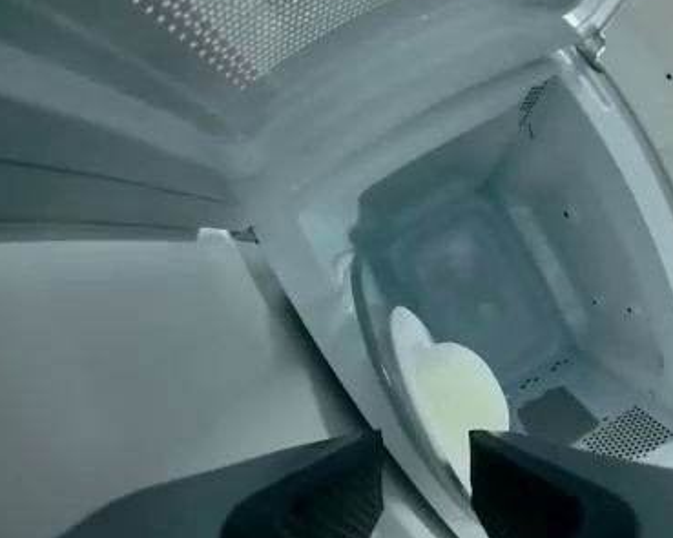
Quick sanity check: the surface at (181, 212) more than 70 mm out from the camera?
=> yes
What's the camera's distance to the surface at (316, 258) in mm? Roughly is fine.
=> 158 mm
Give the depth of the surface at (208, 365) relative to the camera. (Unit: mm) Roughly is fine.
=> 122 mm
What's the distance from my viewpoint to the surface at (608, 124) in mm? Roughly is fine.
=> 96 mm
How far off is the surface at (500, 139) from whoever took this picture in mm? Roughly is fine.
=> 195 mm
